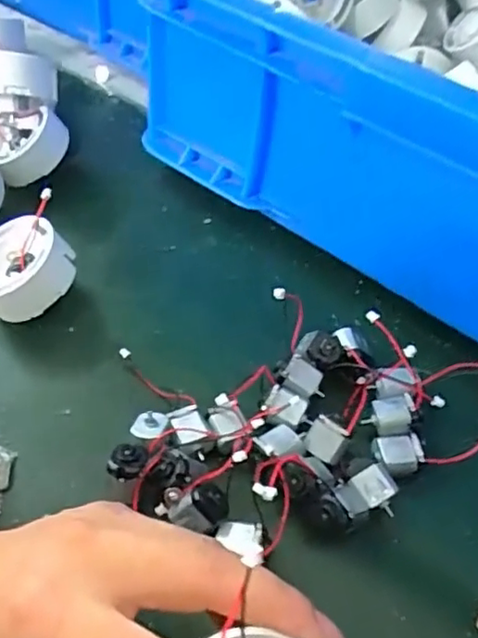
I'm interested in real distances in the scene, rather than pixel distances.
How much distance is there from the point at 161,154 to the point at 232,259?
0.300 feet

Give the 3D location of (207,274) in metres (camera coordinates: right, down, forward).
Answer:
(-0.020, -0.028, 0.391)

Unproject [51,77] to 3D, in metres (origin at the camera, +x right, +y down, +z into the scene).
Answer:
(-0.120, -0.154, 0.398)

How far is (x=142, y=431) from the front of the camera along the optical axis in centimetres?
28.7

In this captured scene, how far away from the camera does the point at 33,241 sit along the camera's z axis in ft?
1.113

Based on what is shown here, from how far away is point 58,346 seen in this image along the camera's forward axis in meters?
0.343

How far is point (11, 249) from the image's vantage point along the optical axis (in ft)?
1.135

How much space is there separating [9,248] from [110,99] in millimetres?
189

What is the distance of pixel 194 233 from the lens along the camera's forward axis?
40.5 centimetres

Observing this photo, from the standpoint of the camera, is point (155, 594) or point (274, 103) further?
point (274, 103)

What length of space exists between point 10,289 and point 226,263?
135 millimetres

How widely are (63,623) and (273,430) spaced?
16.0cm

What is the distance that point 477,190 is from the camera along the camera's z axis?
0.960 feet

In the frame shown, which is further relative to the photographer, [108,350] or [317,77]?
[108,350]

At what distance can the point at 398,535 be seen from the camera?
290 millimetres

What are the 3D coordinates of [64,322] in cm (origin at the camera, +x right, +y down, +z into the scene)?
(-10.0, 0.2, 35.3)

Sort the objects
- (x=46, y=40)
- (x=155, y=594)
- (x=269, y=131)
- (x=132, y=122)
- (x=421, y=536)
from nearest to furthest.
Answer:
(x=155, y=594) → (x=421, y=536) → (x=269, y=131) → (x=132, y=122) → (x=46, y=40)

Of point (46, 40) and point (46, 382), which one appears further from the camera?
point (46, 40)

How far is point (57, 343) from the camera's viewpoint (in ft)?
1.128

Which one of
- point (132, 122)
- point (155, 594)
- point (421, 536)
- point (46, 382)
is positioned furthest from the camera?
point (132, 122)

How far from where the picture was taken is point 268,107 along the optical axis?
0.348 metres

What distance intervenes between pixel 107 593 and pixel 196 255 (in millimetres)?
254
